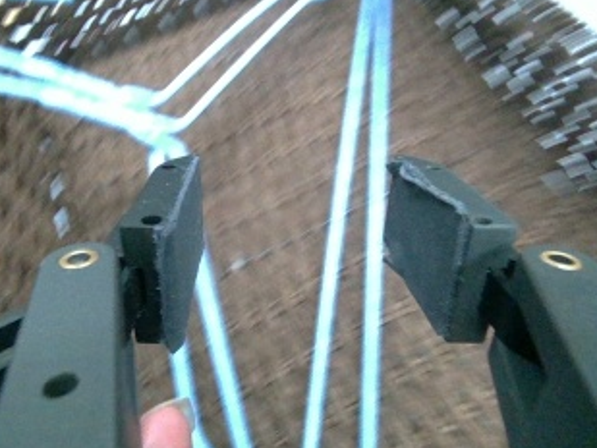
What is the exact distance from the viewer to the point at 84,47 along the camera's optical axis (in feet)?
0.86

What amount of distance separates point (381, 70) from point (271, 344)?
0.17 metres

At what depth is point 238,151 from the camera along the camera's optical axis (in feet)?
0.76

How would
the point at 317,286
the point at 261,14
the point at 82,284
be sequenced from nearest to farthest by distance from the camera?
1. the point at 82,284
2. the point at 317,286
3. the point at 261,14

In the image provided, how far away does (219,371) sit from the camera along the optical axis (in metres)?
0.18

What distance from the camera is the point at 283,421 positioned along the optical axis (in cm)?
17.6

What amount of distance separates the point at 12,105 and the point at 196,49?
113mm

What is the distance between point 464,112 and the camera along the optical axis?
242mm

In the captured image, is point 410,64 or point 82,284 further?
point 410,64

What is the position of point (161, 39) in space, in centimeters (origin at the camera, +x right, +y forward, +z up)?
(-8.9, 26.6, 12.0)

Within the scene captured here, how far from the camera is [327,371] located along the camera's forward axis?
0.18 metres

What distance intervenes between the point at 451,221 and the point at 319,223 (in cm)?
12.8

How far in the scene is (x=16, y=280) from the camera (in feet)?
0.45

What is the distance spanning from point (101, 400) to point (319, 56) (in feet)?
0.81

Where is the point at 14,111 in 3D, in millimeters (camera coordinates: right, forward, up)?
(-141, 197, 56)

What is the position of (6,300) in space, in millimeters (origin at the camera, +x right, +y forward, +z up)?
(-94, 127, -24)

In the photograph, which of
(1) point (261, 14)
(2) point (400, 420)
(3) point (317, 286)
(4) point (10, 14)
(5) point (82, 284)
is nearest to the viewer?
(5) point (82, 284)

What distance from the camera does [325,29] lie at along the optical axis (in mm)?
268

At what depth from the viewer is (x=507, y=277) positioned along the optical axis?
8.4 centimetres

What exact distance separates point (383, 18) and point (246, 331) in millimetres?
212

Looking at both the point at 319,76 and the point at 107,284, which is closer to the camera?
the point at 107,284

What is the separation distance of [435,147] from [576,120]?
2.50 inches

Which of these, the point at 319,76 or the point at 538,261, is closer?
the point at 538,261
